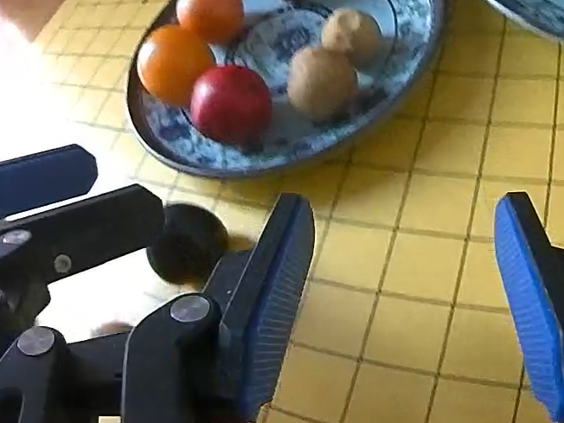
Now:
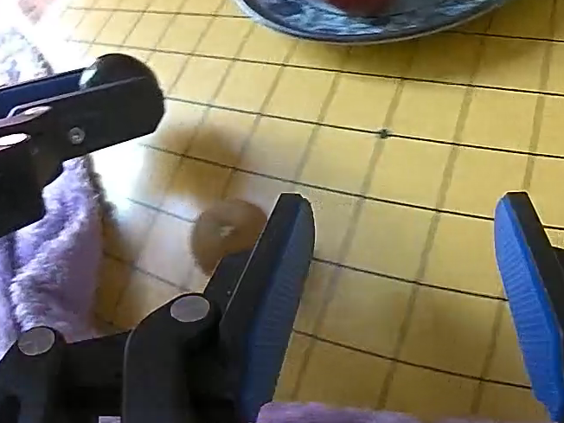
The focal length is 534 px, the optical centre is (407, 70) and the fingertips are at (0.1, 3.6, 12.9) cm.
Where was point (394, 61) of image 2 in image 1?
[265, 191]
